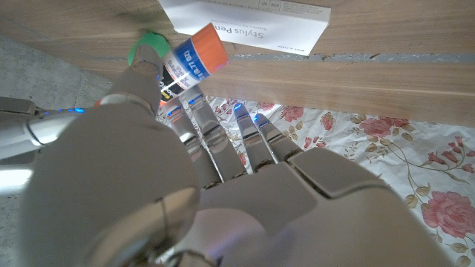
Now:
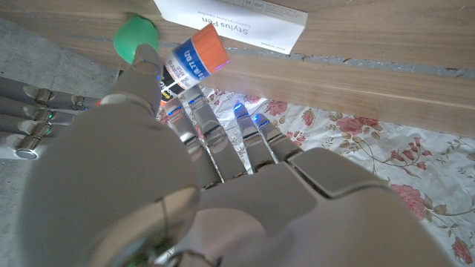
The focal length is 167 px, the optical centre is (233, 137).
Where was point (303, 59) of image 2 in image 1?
[324, 60]
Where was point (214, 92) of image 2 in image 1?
[226, 101]
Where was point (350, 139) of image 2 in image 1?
[378, 142]
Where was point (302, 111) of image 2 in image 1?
[320, 115]
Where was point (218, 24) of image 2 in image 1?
[232, 31]
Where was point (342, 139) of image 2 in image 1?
[368, 143]
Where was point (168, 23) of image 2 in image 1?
[180, 36]
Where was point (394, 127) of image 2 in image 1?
[429, 127]
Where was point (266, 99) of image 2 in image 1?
[280, 105]
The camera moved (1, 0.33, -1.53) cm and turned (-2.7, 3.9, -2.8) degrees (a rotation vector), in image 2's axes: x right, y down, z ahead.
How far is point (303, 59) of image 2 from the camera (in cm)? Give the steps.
Match in image 1: (324, 60)
Lens distortion: small, but non-square pixels can throw off triangulation
Estimated depth ≈ 26.5 cm
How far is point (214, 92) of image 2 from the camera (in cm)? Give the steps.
Match in image 1: (226, 101)
Lens distortion: small
Corrected for the turn = (226, 101) rotated by (2.7, -3.9, 2.8) degrees = (216, 92)
Parallax in x = 216 - 214 = 2 px, too small to triangulate
Estimated depth ≈ 60.7 cm
